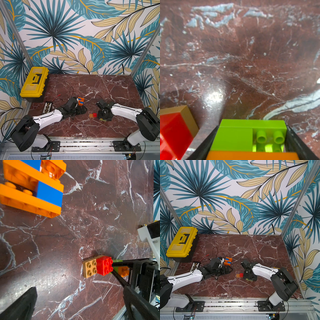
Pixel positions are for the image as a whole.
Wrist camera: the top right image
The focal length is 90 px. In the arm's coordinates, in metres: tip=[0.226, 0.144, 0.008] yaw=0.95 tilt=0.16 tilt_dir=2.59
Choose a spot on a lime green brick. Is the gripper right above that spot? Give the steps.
Lime green brick: at (235, 136)
Going straight down, the gripper lands at: (252, 130)
Gap right in the image ≈ -0.015 m
Gap up in the image ≈ 0.010 m (measured in the arm's xy plane; from this camera angle, the point appears below the landing spot)
Image right, in the arm's axes = (cos(yaw), sin(yaw)) = (cos(0.95), sin(0.95)) = (0.582, 0.813)
Image up, in the arm's axes = (-sin(yaw), cos(yaw)) = (-0.813, 0.582)
Move = gap right × image right + gap up × image up = -0.015 × (0.582, 0.813) + 0.010 × (-0.813, 0.582) = (-0.017, -0.006) m
New position = tip + move = (0.226, 0.144) + (-0.017, -0.006) = (0.209, 0.138) m
Distance to move = √((-0.017)² + (-0.006)²) = 0.018 m
Lined up (within 0.02 m)? 0.018 < 0.02, so yes
